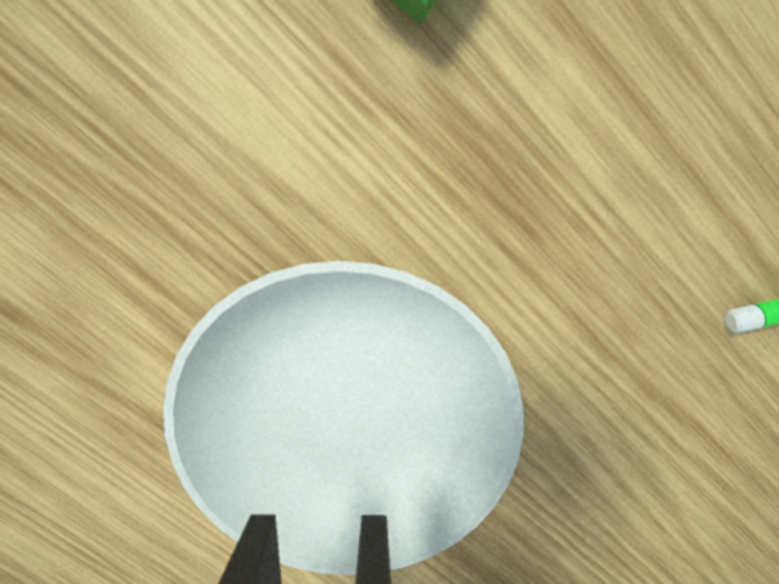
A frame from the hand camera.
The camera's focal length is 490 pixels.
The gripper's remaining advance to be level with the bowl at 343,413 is 7 centimeters.
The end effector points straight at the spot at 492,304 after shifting 5 centimeters to the right and 4 centimeters up.
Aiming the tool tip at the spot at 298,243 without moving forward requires 2 centimeters to the left and 6 centimeters up.
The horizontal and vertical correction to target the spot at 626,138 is 9 centimeters to the right and 9 centimeters up.
